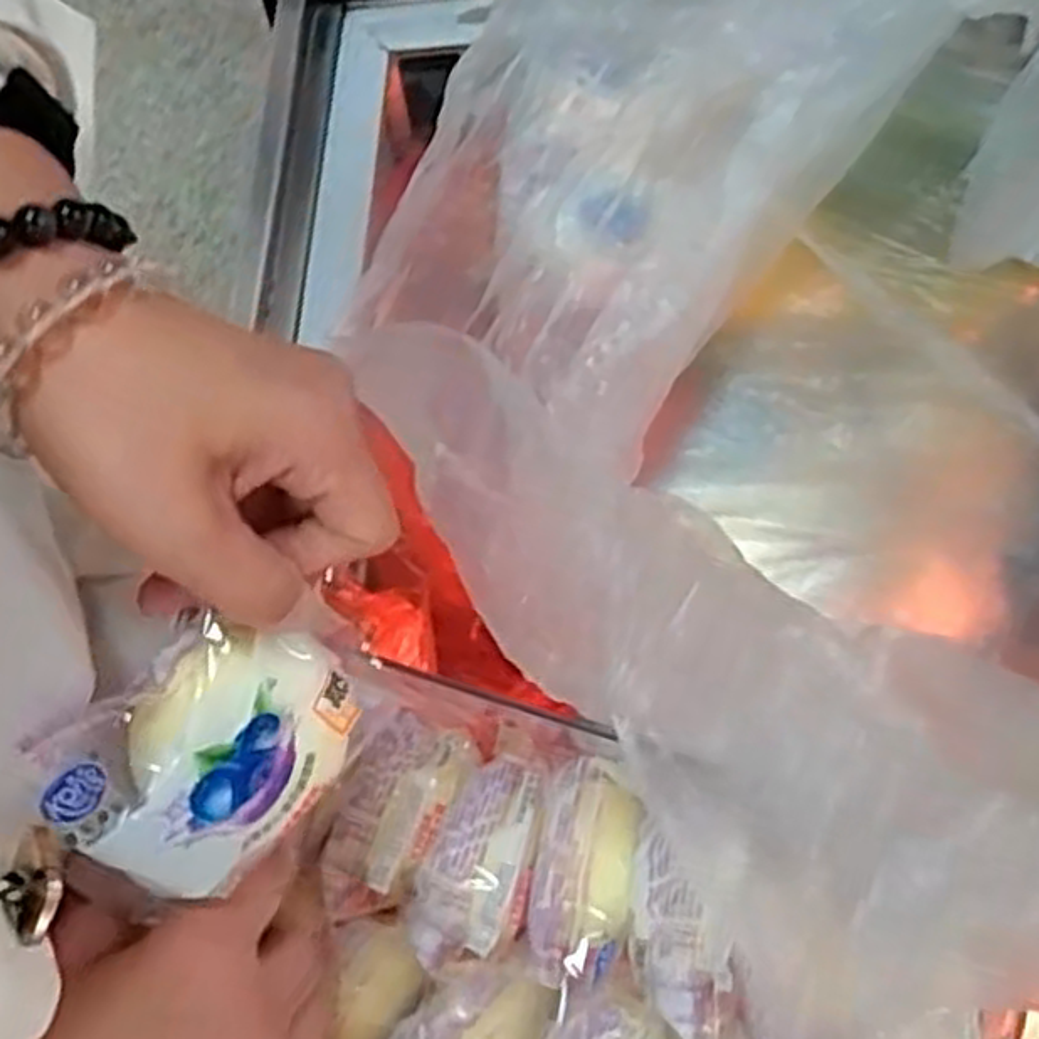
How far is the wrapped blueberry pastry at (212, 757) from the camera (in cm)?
29.9
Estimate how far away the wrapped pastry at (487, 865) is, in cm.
38.8
